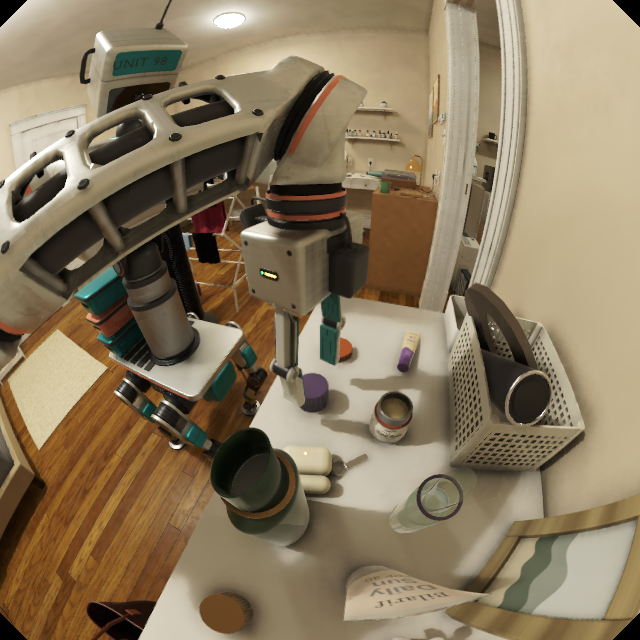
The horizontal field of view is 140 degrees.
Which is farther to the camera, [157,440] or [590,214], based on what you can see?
[157,440]

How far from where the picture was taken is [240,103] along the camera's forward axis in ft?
0.314

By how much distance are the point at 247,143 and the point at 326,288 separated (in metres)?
0.123

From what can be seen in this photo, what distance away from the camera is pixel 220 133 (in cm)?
9.2

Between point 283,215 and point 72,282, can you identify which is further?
point 283,215

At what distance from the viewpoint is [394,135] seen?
2.499 metres

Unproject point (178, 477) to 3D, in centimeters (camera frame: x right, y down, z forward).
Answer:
(-63.3, 70.5, 90.2)

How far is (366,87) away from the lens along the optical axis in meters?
2.199

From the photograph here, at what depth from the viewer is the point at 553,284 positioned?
0.297 metres

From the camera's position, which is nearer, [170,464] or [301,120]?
[301,120]

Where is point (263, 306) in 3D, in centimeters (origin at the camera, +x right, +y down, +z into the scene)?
(-42.4, -10.1, 193.0)

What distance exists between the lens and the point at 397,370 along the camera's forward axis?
0.387 metres

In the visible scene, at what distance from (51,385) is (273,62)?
13.900ft

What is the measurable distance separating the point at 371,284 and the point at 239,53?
12.216 feet

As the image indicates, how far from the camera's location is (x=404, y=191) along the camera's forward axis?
162.7cm

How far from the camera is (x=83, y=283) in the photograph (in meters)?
0.101

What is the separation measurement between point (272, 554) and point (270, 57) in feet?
13.795

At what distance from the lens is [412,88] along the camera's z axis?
2.051 meters

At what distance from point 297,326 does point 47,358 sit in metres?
2.702

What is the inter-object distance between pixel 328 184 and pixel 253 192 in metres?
3.908

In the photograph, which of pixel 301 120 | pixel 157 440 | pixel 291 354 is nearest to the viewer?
pixel 301 120

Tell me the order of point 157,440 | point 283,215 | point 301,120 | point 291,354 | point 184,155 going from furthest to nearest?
point 157,440, point 291,354, point 283,215, point 301,120, point 184,155

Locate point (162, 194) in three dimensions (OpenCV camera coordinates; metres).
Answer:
(-0.080, -0.064, 0.106)
